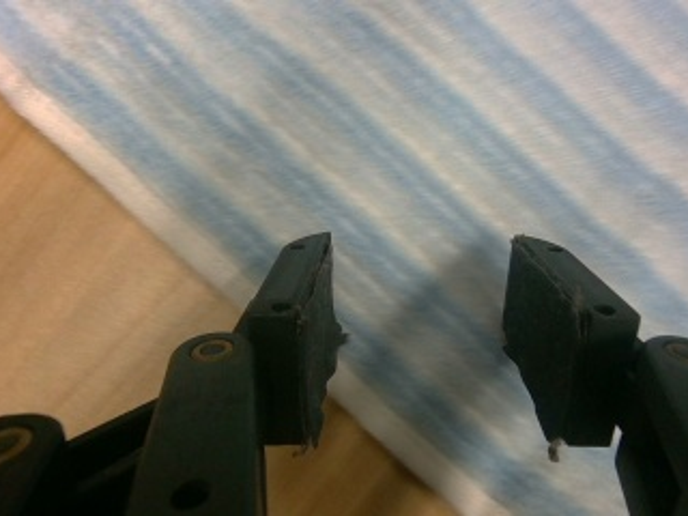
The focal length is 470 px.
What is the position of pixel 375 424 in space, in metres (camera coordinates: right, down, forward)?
(0.008, 0.041, 0.113)

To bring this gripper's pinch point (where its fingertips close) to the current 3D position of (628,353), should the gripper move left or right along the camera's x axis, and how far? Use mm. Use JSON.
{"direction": "right", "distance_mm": 24}

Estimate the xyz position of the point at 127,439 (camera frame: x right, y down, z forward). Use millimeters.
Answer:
(-30, 25, 67)

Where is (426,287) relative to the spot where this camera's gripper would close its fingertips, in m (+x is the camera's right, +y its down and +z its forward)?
(0.002, 0.000, 0.002)

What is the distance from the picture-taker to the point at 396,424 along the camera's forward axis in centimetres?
11.3

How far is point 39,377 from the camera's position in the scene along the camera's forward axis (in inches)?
4.63

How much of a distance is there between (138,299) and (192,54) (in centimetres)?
6.3

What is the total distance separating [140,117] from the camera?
0.12 metres

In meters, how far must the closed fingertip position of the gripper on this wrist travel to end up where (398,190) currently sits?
0.03

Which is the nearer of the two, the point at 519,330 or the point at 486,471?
the point at 519,330

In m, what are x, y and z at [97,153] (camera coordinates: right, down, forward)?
(-0.061, -0.026, 0.120)

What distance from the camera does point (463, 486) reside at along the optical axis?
11.2cm

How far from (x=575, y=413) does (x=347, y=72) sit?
93 millimetres

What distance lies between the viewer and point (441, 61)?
0.384 ft

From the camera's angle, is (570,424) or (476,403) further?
(476,403)

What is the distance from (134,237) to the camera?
0.12 metres

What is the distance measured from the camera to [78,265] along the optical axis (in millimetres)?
119

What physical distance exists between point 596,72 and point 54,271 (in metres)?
0.14

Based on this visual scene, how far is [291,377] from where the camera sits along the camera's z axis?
2.82 inches

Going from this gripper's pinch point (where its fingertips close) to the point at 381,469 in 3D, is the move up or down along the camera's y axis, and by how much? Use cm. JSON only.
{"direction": "down", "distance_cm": 4.4}

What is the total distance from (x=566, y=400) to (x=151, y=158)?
0.350ft

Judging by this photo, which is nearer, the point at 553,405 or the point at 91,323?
the point at 553,405

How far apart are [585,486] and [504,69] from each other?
0.11 metres

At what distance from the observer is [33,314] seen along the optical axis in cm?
11.9

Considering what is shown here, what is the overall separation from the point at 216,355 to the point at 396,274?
0.06 meters
